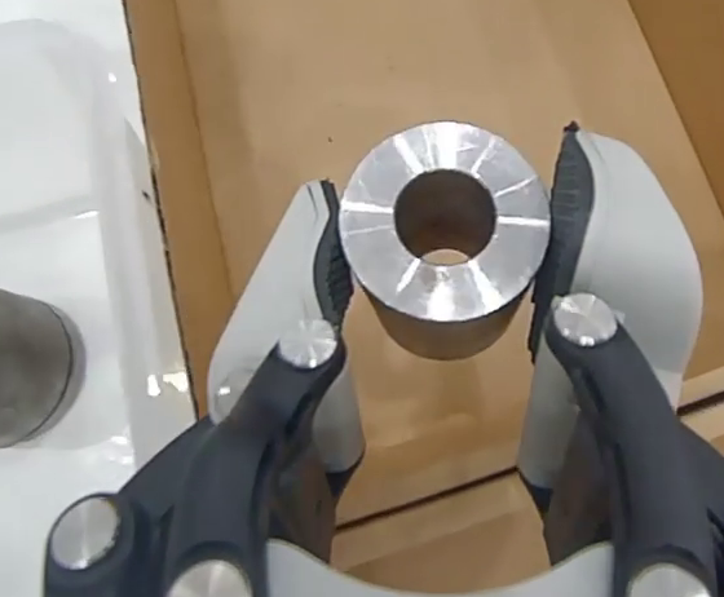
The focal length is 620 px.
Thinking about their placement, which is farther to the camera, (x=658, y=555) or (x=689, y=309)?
(x=689, y=309)

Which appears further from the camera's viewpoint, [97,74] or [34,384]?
[34,384]

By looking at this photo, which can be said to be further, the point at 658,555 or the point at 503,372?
the point at 503,372

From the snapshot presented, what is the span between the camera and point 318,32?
0.841 feet

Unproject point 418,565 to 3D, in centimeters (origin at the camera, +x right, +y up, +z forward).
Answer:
(2.0, -9.1, 22.9)

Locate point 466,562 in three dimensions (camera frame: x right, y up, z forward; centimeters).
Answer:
(3.6, -9.1, 22.8)

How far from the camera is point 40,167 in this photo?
235 mm

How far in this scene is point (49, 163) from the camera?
0.761ft

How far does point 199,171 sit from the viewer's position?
23.4 centimetres

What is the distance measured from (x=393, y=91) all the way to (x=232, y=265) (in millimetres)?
95

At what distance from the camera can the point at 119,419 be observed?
0.791 ft

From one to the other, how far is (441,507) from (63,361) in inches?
5.43

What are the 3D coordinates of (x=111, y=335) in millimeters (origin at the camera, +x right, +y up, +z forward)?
(-89, -12, 246)

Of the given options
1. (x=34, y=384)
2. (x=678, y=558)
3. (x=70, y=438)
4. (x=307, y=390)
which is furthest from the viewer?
(x=70, y=438)

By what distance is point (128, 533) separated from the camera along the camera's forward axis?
7.9cm

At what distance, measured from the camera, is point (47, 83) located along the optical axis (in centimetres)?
18.2

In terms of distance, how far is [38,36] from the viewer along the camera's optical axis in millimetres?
161

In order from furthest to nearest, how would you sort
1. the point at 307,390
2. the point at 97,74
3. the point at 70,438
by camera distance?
1. the point at 70,438
2. the point at 97,74
3. the point at 307,390

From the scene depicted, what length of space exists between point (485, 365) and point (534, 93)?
4.52 inches

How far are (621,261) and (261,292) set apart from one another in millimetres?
58

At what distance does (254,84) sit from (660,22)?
176 mm

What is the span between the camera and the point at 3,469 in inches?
9.51

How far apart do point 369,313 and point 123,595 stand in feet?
0.550
